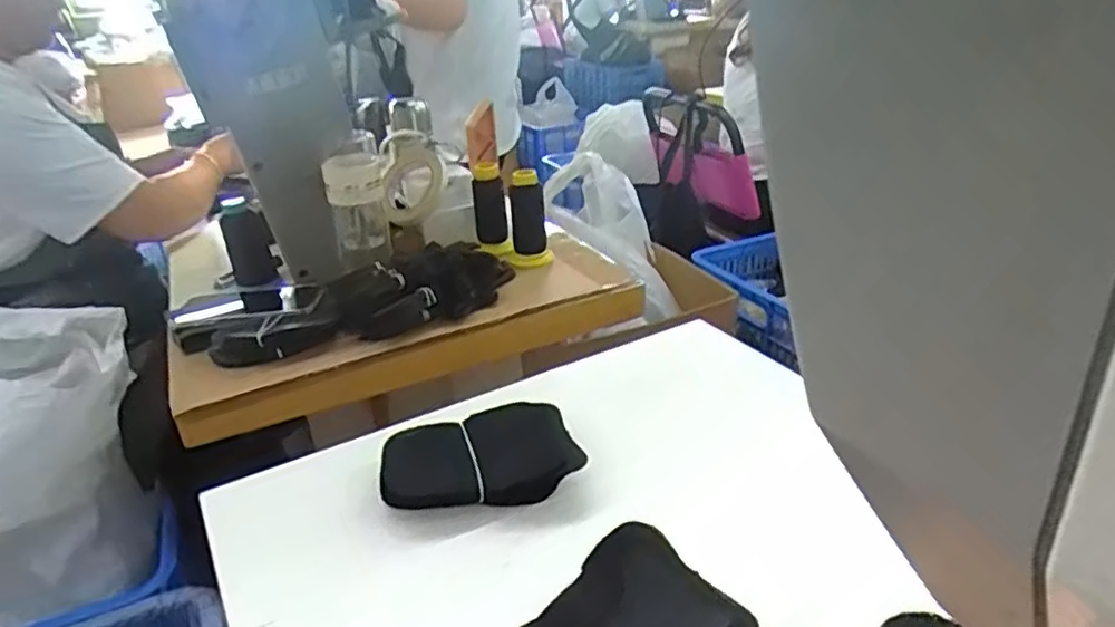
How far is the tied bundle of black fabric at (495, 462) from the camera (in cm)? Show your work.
Endpoints: (380, 496), (580, 446)
True size ≈ 17.1 cm
Apparent size = sqrt((580 - 380)^2 + (496 - 446)^2) = 206 px
Focal length ≈ 700 px
Distance from the camera = focal length * true size / apparent size = 700 * 17.1 / 206 = 58.1 cm
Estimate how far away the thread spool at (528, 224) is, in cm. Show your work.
Endpoints: (517, 169), (533, 267)
True size ≈ 13.1 cm
Apparent size = sqrt((533 - 517)^2 + (267 - 169)^2) = 99 px
Distance from the camera = focal length * true size / apparent size = 700 * 13.1 / 99 = 92.6 cm
